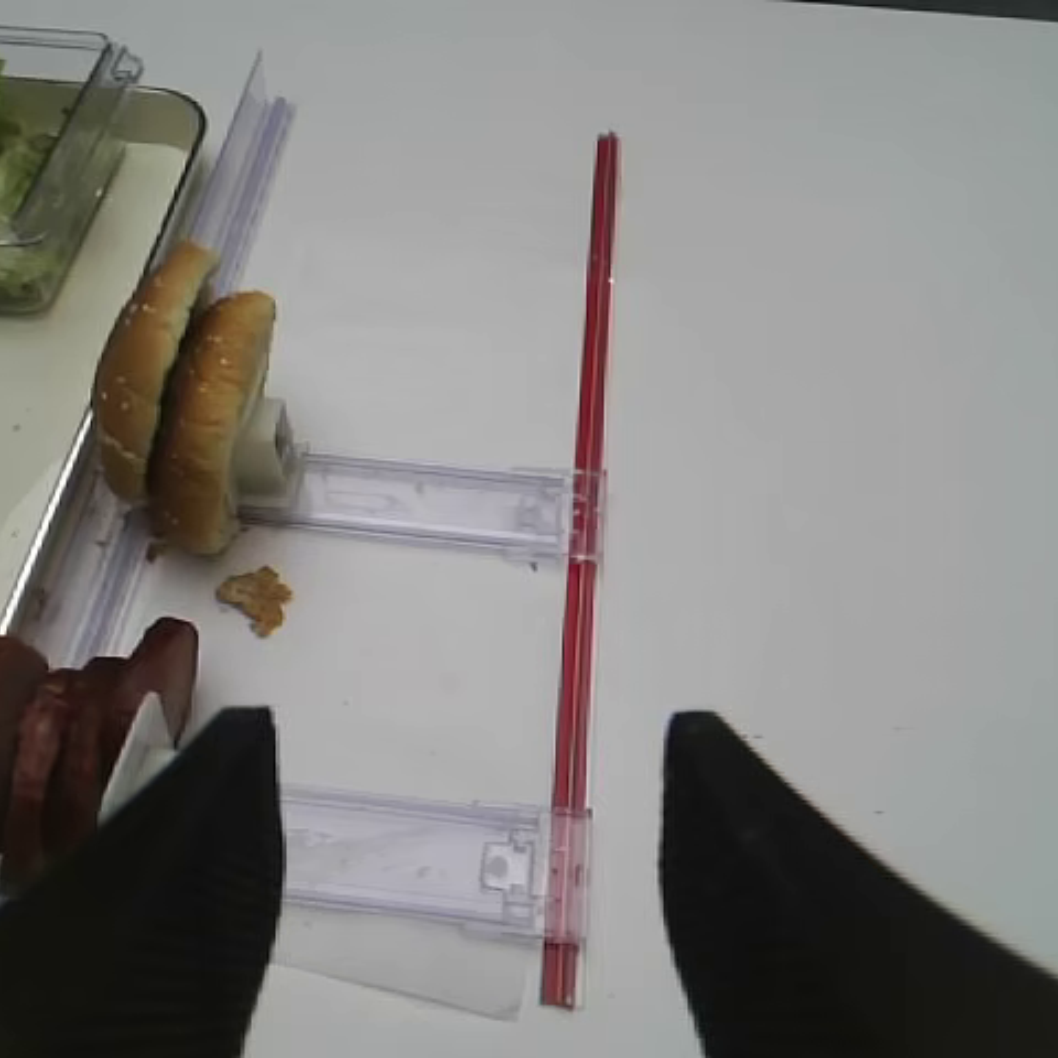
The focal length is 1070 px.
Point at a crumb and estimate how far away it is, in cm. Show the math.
Location: (258, 598)
Edge pixels: (236, 576), (284, 618)
Apparent size = √((284 − 236)² + (618 − 576)²) = 64 px
True size ≈ 2.4 cm
Distance = focal length × true size / apparent size = 1070 × 2.4 / 64 = 40.1 cm
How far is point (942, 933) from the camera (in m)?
0.075
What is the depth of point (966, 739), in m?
0.356
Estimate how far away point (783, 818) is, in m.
0.093
